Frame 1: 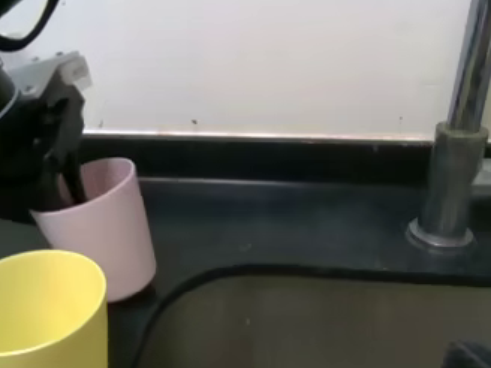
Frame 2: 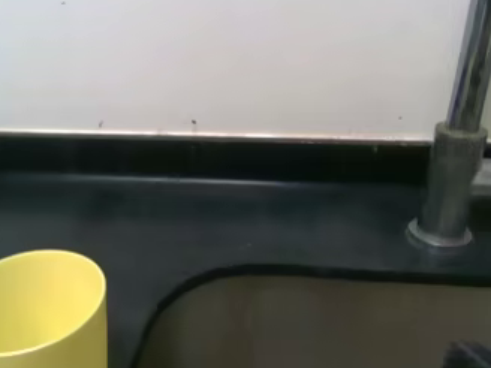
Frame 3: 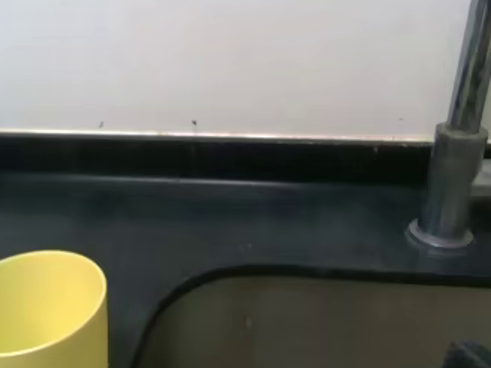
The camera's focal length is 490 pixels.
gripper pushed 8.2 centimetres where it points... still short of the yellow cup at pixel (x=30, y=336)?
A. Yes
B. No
A.
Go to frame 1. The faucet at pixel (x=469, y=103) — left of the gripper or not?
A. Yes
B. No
B.
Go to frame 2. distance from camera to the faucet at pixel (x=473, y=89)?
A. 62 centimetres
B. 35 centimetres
B.
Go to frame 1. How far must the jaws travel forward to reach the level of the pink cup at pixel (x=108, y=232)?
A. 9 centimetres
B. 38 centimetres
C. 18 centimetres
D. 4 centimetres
C.
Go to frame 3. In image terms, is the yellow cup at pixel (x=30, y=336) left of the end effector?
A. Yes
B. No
A.
